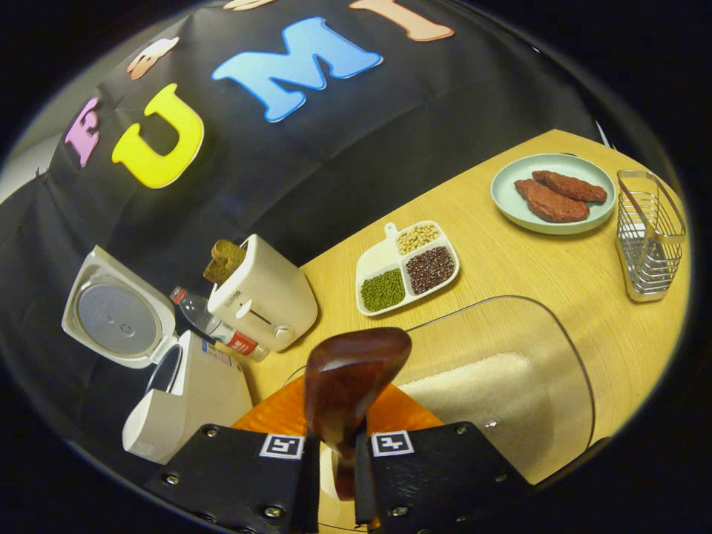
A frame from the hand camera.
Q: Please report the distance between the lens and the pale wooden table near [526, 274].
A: 224 mm.
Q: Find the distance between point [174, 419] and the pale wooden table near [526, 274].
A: 422 mm.
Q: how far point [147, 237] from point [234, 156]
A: 419 mm.
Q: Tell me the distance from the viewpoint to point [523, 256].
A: 241 mm.
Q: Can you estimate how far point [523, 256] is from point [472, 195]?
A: 201 mm.
